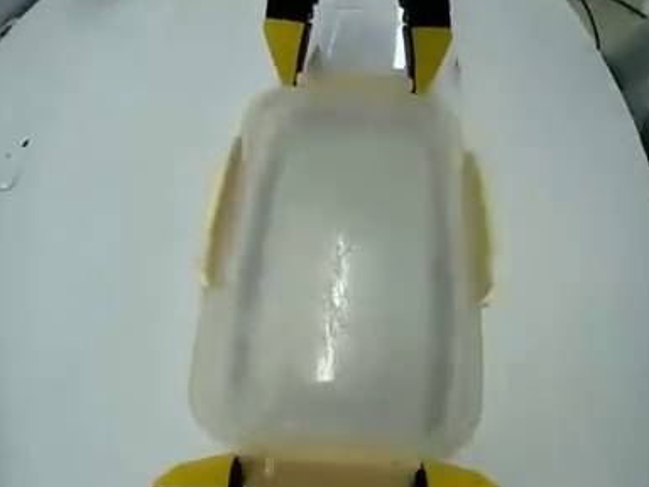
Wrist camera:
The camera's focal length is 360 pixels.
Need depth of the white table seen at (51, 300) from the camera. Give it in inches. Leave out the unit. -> 7.7
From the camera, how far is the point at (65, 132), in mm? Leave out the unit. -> 263
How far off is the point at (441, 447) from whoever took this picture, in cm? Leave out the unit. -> 13.5
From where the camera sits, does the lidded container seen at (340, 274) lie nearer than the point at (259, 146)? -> yes
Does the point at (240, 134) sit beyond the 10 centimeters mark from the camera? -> yes
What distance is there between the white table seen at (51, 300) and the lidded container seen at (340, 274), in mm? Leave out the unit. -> 203
